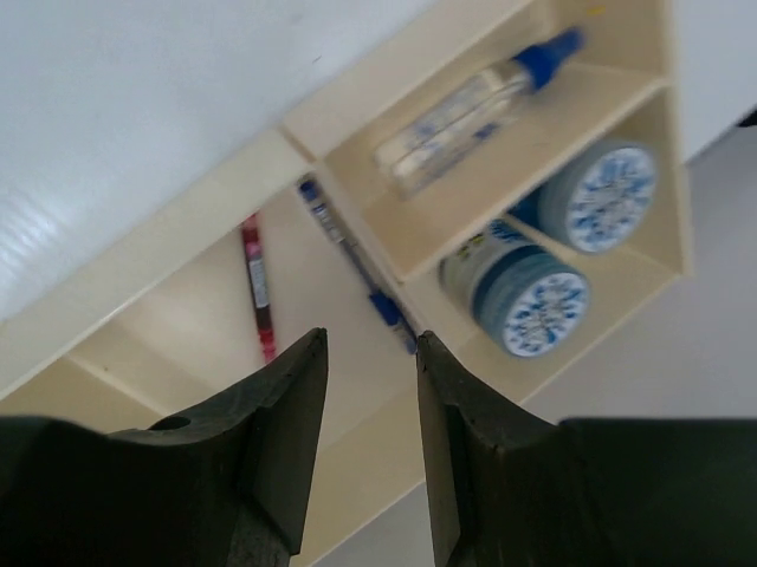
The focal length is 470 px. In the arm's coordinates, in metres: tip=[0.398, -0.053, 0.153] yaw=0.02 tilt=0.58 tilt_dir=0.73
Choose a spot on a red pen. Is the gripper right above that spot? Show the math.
Red pen: at (251, 235)
Going straight down, the gripper lands at: (275, 214)
Gap right in the image ≈ -0.015 m
Gap up in the image ≈ -0.008 m
Image right, in the arm's axes = (cos(yaw), sin(yaw)) = (cos(0.02), sin(0.02)) = (1.000, 0.020)
Image up, in the arm's axes = (-sin(yaw), cos(yaw)) = (-0.020, 1.000)
Move = gap right × image right + gap up × image up = -0.015 × (1.000, 0.020) + (-0.008) × (-0.020, 1.000) = (-0.015, -0.008) m
New position = tip + move = (0.398, -0.053) + (-0.015, -0.008) = (0.383, -0.061) m
Distance to move = √((-0.015)² + (-0.008)²) = 0.017 m
Lined up (within 0.02 m)? 0.017 < 0.02, so yes
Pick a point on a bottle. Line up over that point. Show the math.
Bottle: at (490, 99)
Going straight down, the gripper lands at: (275, 214)
Gap right in the image ≈ 0.113 m
Gap up in the image ≈ 0.054 m
Image right, in the arm's axes = (cos(yaw), sin(yaw)) = (cos(0.02), sin(0.02)) = (1.000, 0.020)
Image up, in the arm's axes = (-sin(yaw), cos(yaw)) = (-0.020, 1.000)
Move = gap right × image right + gap up × image up = 0.113 × (1.000, 0.020) + 0.054 × (-0.020, 1.000) = (0.112, 0.056) m
New position = tip + move = (0.398, -0.053) + (0.112, 0.056) = (0.510, 0.003) m
Distance to move = √(0.112² + 0.056²) = 0.125 m
Lined up already (within 0.02 m)? 0.125 ≥ 0.02, so no
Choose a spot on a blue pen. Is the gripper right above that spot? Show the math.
Blue pen: at (387, 307)
Going straight down, the gripper lands at: (275, 214)
Gap right in the image ≈ 0.061 m
Gap up in the image ≈ -0.070 m
Image right, in the arm's axes = (cos(yaw), sin(yaw)) = (cos(0.02), sin(0.02)) = (1.000, 0.020)
Image up, in the arm's axes = (-sin(yaw), cos(yaw)) = (-0.020, 1.000)
Move = gap right × image right + gap up × image up = 0.061 × (1.000, 0.020) + (-0.070) × (-0.020, 1.000) = (0.062, -0.069) m
New position = tip + move = (0.398, -0.053) + (0.062, -0.069) = (0.460, -0.122) m
Distance to move = √(0.062² + (-0.069)²) = 0.093 m
Lined up (within 0.02 m)? 0.093 ≥ 0.02, so no
